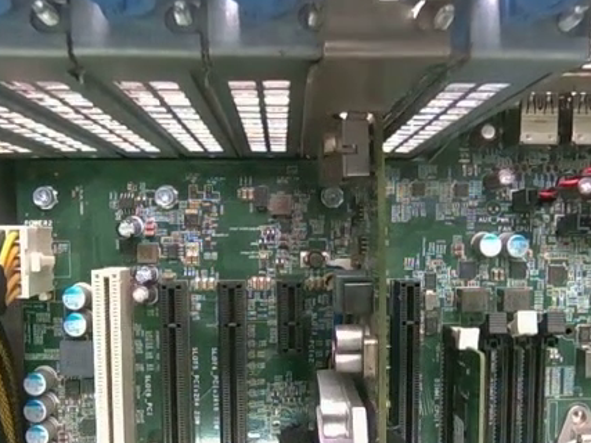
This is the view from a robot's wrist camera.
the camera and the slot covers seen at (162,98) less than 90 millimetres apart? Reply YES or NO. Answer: NO
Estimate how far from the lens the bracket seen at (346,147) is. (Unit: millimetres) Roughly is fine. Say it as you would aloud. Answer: One hundred twenty-four millimetres
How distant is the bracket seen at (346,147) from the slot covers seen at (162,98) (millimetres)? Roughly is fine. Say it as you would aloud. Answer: Forty-one millimetres
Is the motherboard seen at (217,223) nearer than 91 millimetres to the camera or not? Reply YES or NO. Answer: NO
